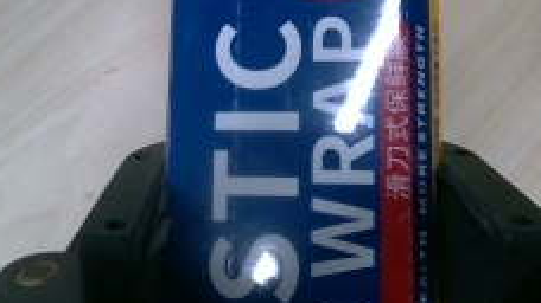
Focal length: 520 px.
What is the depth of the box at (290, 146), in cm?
8.5
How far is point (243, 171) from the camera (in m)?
0.084
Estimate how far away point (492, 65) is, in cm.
23.9
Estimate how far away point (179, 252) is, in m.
0.083
